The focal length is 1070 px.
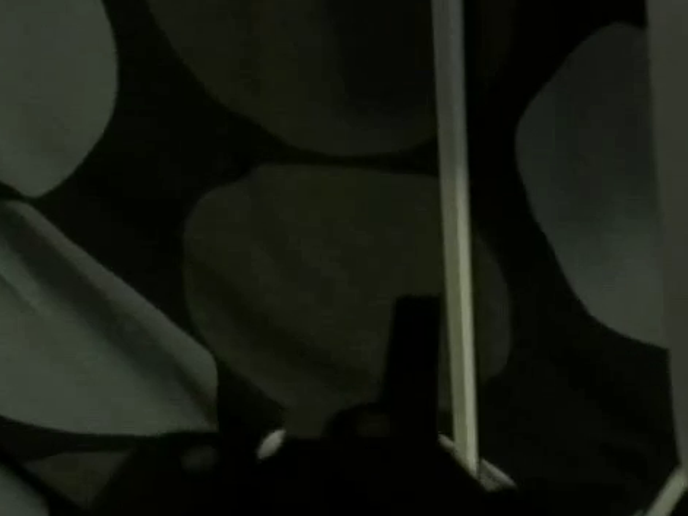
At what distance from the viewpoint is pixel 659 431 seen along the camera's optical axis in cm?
24.4

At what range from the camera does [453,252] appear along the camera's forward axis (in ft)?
0.757

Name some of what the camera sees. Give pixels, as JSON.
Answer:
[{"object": "hanger", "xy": [687, 148]}]

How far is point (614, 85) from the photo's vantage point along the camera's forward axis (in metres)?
0.196

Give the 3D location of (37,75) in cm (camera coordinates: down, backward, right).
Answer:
(-3.8, -23.1, -6.4)

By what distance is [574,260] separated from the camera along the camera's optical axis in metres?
0.222

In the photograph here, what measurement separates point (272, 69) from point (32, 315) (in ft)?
0.285

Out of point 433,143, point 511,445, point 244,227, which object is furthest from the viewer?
point 511,445

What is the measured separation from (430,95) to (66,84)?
0.077 m

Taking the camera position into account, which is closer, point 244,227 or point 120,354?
point 244,227

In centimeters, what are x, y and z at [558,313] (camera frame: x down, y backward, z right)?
(1.2, -23.2, 4.7)

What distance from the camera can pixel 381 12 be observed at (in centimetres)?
20.6

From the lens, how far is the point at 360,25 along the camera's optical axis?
0.686ft

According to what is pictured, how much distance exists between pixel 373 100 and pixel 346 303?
0.051 m

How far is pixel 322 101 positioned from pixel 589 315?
0.241 feet

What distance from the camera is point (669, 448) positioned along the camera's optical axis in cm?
24.7

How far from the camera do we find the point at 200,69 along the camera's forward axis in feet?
0.730

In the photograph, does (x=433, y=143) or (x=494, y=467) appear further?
(x=494, y=467)
